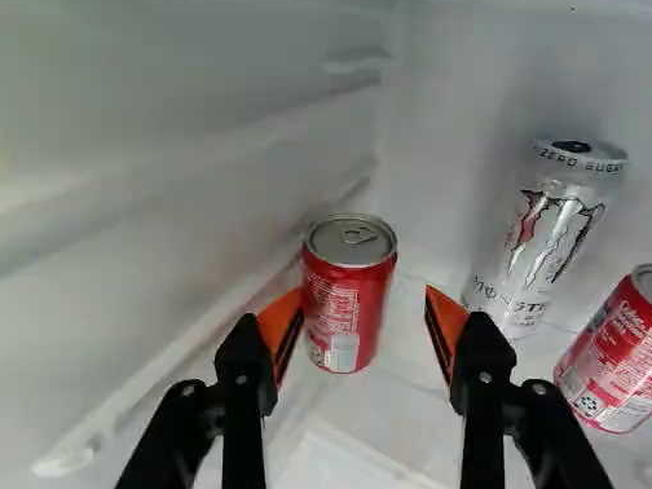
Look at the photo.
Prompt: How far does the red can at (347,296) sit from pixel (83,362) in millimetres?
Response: Around 110 mm.

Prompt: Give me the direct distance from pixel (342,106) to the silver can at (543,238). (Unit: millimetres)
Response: Around 153 mm.

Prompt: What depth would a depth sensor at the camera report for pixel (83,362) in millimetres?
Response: Around 111 mm.

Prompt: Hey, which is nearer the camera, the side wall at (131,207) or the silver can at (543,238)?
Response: The side wall.

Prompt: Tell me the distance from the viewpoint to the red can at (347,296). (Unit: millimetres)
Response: Around 171 mm.

